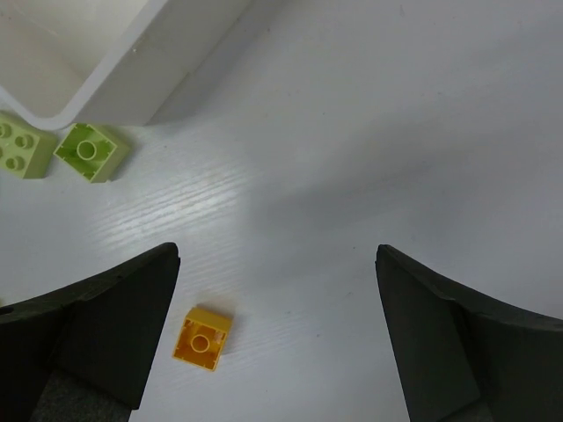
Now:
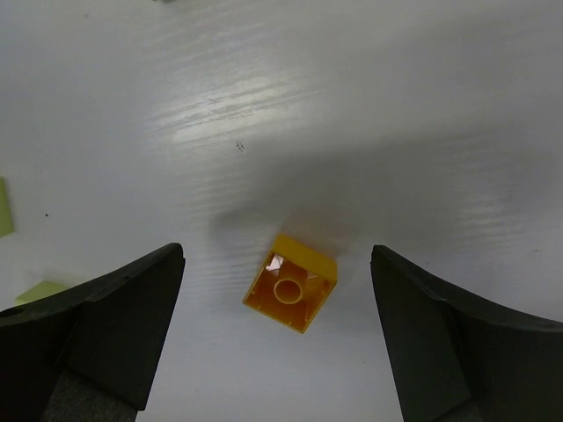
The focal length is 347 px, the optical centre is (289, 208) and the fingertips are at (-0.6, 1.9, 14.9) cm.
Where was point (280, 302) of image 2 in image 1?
[194, 351]
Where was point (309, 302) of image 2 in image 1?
[215, 351]
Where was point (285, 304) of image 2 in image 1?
[198, 352]
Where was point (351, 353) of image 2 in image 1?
[252, 383]
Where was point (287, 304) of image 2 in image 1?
[199, 352]
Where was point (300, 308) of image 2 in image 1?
[209, 354]
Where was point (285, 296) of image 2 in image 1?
[198, 347]
